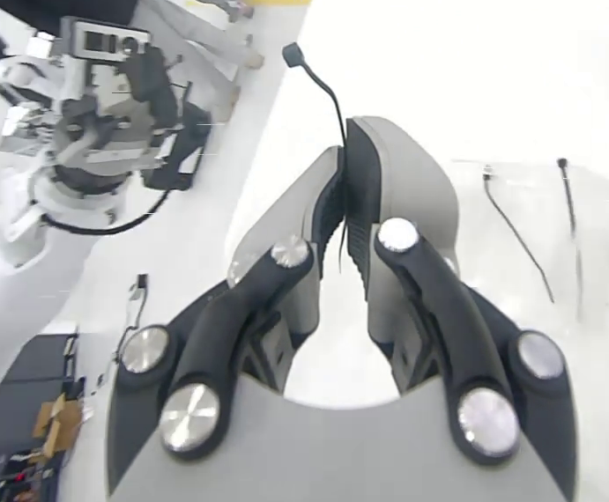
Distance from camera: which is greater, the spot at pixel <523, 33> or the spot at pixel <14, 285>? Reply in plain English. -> I think the spot at pixel <14, 285>.
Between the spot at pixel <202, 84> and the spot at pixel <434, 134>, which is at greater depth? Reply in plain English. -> It would be the spot at pixel <202, 84>.
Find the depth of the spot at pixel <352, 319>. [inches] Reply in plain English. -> The camera is 15.5 inches from the spot at pixel <352, 319>.
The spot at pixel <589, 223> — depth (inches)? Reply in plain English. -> Roughly 8.9 inches.
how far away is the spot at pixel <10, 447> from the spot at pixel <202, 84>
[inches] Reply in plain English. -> Looks like 139.6 inches.
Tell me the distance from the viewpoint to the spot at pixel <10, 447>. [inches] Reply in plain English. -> Close to 162.3 inches.
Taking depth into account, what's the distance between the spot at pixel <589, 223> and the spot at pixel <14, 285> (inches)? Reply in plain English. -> Somewhere around 19.6 inches.
